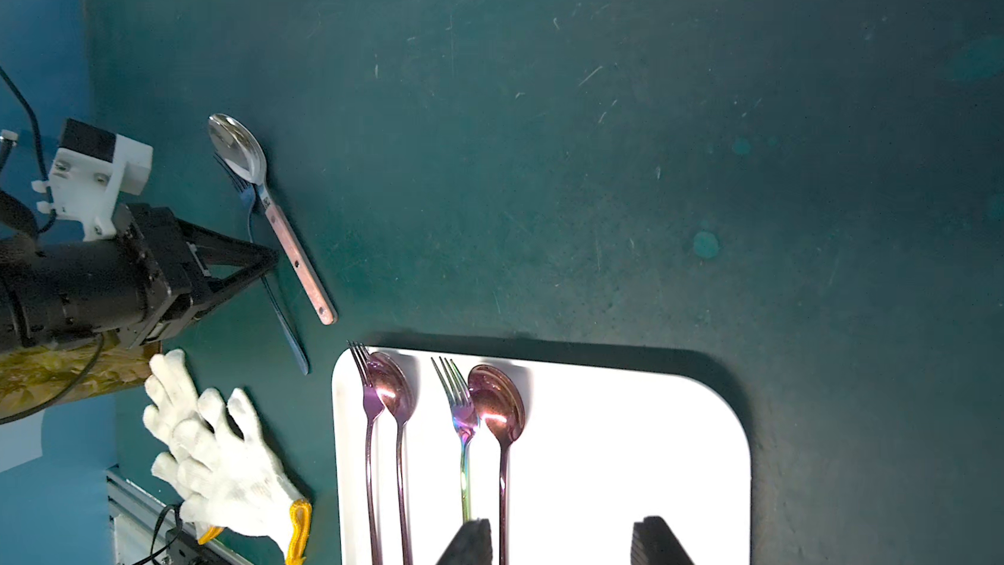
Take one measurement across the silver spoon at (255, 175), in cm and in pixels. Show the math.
Actual span ≈ 18.2 cm
Edge pixels: (217, 113), (326, 291)
Span in the image = sqrt((326 - 217)^2 + (291 - 113)^2) = 209 px
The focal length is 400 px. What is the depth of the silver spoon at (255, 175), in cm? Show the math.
Distance = focal length * actual span / span in the image = 400 * 18.2 / 209 = 34.8 cm
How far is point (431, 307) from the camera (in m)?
0.293
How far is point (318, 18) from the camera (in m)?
0.327
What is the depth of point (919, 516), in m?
0.175
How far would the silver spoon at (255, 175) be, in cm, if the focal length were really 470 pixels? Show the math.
Distance = focal length * actual span / span in the image = 470 * 18.2 / 209 = 40.9 cm
